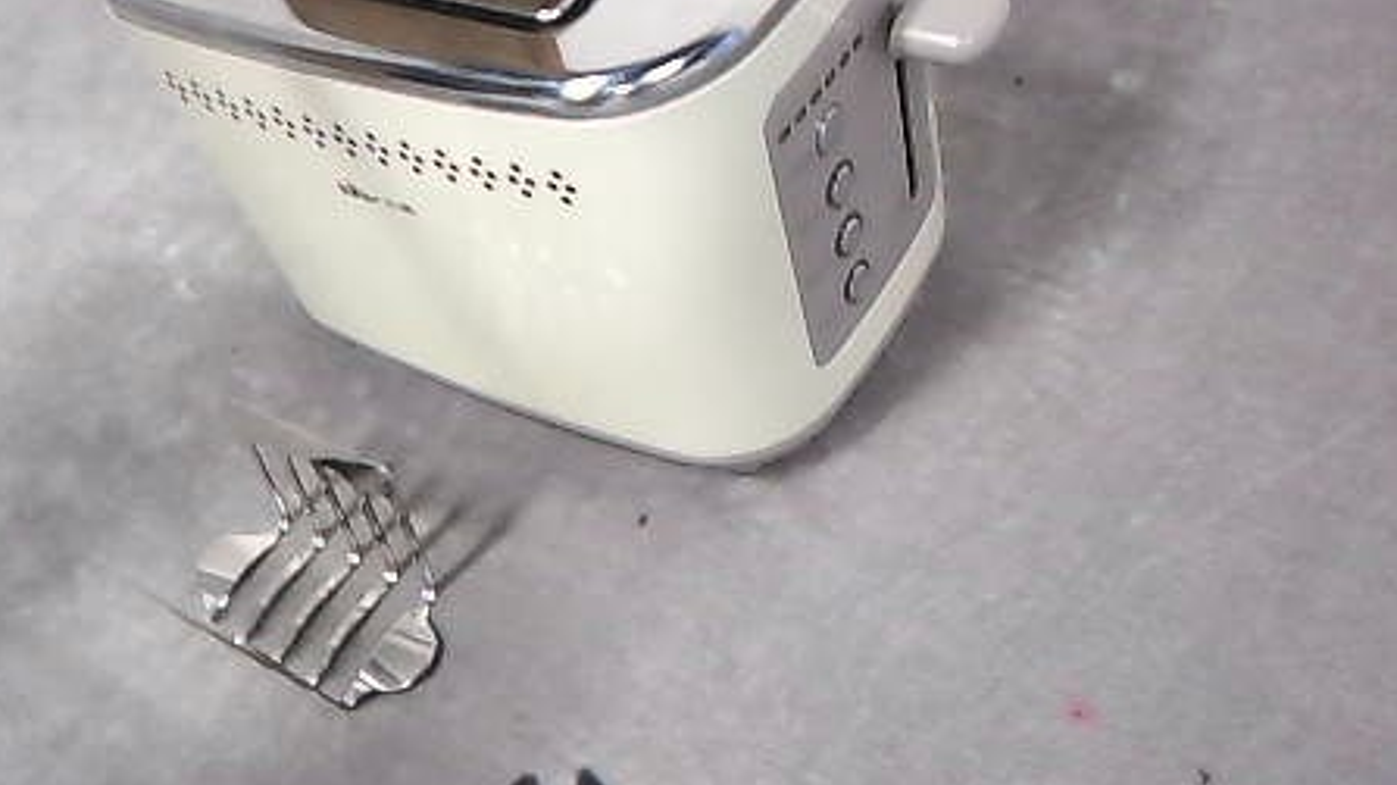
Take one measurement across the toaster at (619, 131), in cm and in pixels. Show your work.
Actual size ≈ 23.9 cm
Endpoints: (198, 131), (936, 131)
Size in the image = 936 − 198 = 738 px
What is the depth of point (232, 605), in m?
0.522
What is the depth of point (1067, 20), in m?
0.560
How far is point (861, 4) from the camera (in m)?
0.380
